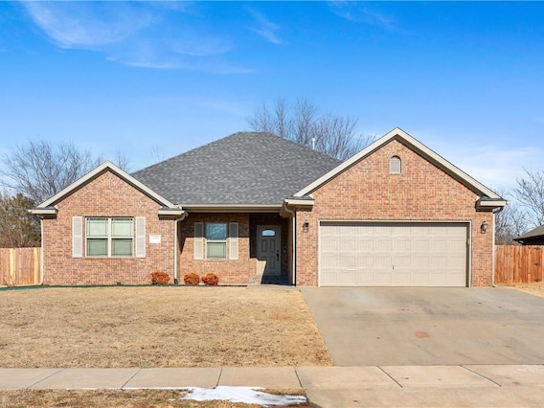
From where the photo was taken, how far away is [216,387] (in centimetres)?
816

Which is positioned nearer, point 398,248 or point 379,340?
point 379,340

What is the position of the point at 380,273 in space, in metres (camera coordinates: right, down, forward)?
(3.95, 2.52, 19.57)

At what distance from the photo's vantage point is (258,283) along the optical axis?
23.1 m

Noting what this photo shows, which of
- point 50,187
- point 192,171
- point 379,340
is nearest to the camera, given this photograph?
point 379,340

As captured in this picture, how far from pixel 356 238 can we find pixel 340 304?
13.5 ft

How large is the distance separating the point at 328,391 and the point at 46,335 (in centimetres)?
715

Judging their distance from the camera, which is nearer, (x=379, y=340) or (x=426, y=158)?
(x=379, y=340)

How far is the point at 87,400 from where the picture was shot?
7.43 metres

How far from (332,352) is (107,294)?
403 inches

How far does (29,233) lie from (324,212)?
28185 mm

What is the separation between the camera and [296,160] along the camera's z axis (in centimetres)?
2665

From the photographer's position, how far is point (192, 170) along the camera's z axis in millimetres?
25452

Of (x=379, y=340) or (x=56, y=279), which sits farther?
(x=56, y=279)

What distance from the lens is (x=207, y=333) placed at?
39.9 feet

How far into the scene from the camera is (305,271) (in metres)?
19.4

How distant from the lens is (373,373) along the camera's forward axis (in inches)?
365

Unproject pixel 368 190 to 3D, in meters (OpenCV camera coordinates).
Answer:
(3.51, -0.51, 19.64)

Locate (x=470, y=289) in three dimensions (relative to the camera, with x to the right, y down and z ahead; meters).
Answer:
(7.01, 3.02, 19.05)

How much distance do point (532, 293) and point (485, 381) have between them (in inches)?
448

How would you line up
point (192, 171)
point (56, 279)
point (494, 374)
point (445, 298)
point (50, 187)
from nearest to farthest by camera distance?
point (494, 374) < point (445, 298) < point (56, 279) < point (192, 171) < point (50, 187)

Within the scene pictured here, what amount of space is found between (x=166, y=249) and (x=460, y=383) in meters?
14.8

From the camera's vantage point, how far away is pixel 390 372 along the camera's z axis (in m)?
9.35
